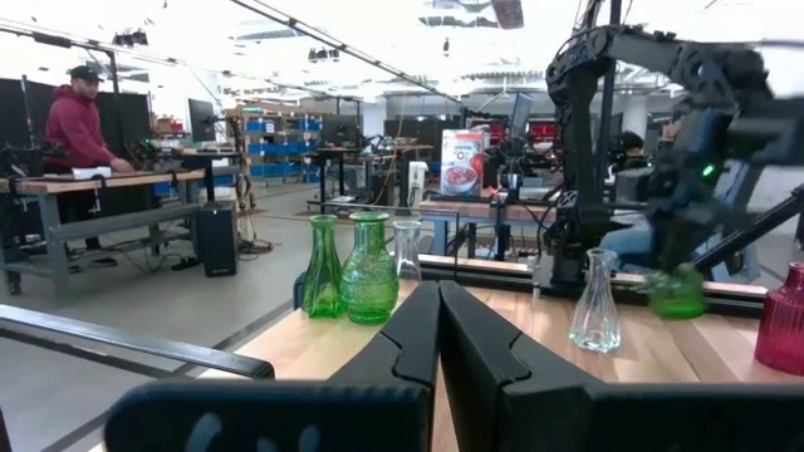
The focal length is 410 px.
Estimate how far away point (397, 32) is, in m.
4.910
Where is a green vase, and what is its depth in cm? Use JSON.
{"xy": [369, 283], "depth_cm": 50.3}
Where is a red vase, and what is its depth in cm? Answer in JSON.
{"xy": [780, 339], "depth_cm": 49.5}
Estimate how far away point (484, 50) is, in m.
4.917
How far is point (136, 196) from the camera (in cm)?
351.2
